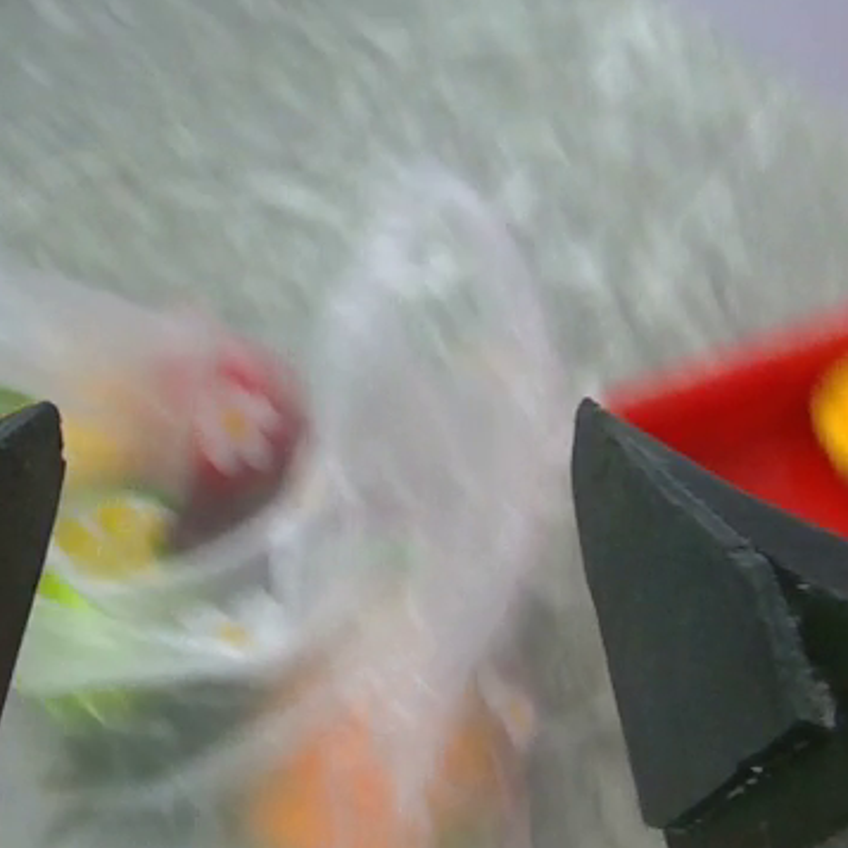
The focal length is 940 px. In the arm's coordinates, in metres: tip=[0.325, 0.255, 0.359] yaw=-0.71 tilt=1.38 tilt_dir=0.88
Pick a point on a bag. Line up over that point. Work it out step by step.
Bag: at (279, 628)
Where the gripper would land: (401, 661)
Offset right in the picture ≈ -0.040 m
Offset up in the picture ≈ 0.005 m
Picture right, in the arm's axes = (cos(yaw), sin(yaw)) = (cos(-0.71), sin(-0.71)) = (0.758, -0.652)
Picture up, in the arm's axes = (-sin(yaw), cos(yaw)) = (0.652, 0.758)
Move = offset right × picture right + offset up × picture up = -0.040 × (0.758, -0.652) + 0.005 × (0.652, 0.758) = (-0.027, 0.030) m
New position = tip + move = (0.325, 0.255) + (-0.027, 0.030) = (0.298, 0.285) m
Length of the move = √((-0.027)² + 0.030²) = 0.040 m
Lined up before the move (within 0.02 m)? 0.040 ≥ 0.02, so no
